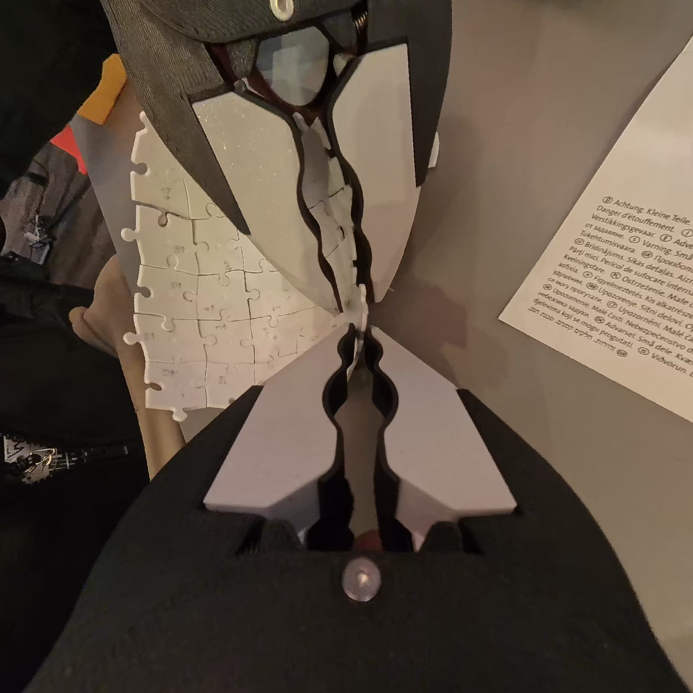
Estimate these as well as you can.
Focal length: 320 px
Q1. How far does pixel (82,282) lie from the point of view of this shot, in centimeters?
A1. around 226.3 centimeters

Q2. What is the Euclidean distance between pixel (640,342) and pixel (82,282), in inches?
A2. around 113.5 inches

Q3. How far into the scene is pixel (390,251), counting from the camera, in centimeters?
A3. around 13.7 centimeters

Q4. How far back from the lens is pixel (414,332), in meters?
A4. around 0.152 meters

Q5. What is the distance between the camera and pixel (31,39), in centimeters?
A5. around 17.0 centimeters

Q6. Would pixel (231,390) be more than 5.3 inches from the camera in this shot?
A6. yes

